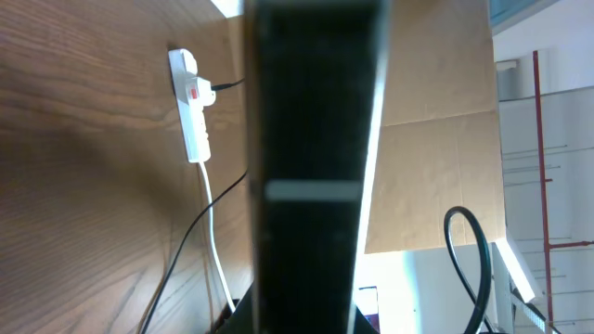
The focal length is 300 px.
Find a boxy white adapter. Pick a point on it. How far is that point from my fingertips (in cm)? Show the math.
Where the fingertips would meet: at (296, 274), depth ≈ 9.5 cm
Boxy white adapter: at (195, 94), depth ≈ 52.7 cm
Forward = object depth - fingertip depth = 52.7 - 9.5 = 43.2 cm
Right of the fingertips ≈ -18.2 cm
Down from the fingertips ≈ -16.2 cm
Distance = sqrt(forward^2 + right^2 + down^2) = sqrt(43.2^2 + (-18.2)^2 + (-16.2)^2) = 49.6 cm
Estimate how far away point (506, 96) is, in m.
2.799
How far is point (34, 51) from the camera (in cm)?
27.7
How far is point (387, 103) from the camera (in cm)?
91.9
